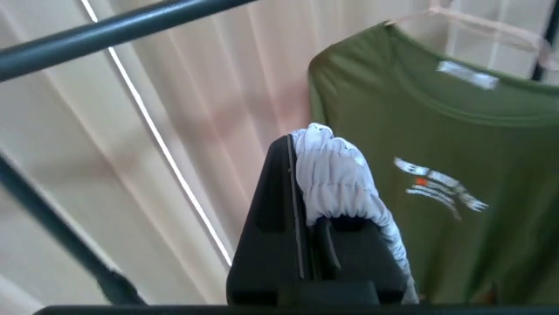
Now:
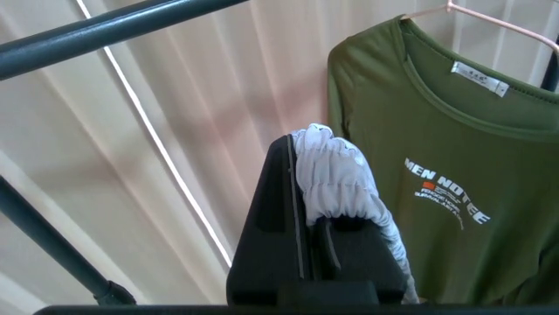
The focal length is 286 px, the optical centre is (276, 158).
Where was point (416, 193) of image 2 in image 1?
[408, 191]
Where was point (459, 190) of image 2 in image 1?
[452, 181]
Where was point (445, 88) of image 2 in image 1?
[433, 86]
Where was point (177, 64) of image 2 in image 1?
[178, 64]
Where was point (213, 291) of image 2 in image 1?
[212, 291]
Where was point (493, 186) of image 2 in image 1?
[481, 180]
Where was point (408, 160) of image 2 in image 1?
[399, 159]
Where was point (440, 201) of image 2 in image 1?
[434, 195]
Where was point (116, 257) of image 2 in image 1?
[116, 254]
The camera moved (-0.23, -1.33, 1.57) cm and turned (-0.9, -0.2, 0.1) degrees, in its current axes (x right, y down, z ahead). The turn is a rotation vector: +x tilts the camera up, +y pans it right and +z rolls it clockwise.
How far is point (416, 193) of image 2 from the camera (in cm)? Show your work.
Same point in image 1: (408, 191)
Lens distortion: small
Without the rotation = (408, 191) rotated by (0.9, 0.2, -0.1) degrees = (409, 186)
Disparity in x = 409 - 416 = -7 px, too small to triangulate
Estimated depth ≈ 46.7 cm
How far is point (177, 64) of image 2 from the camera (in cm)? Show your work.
Same point in image 1: (178, 64)
Lens distortion: small
Without the rotation = (178, 64) rotated by (0.9, 0.2, -0.1) degrees = (178, 59)
Disparity in y = 59 - 64 = -5 px, too small to triangulate
Estimated depth ≈ 50.9 cm
